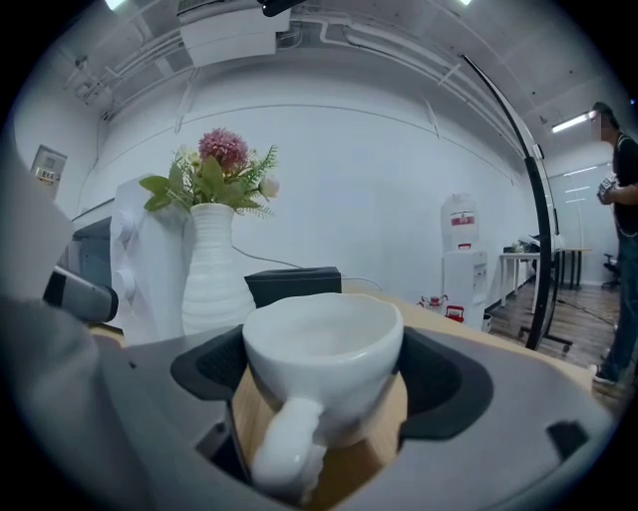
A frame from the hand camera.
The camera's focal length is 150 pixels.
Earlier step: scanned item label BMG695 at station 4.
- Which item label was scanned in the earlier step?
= The item label scanned was BMG695.
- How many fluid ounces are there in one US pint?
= There are 16 US fluid ounces in one US pint.
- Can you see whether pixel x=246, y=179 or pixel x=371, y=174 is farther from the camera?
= pixel x=371, y=174
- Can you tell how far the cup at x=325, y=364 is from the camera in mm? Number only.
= 48
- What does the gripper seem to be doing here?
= It seems to be picking up or putting down a white cup on a table.
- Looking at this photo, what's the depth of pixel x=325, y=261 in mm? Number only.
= 983
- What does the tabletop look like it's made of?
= Light-coloured wood
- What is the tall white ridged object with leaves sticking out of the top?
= A vase
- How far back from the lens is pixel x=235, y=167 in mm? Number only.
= 166
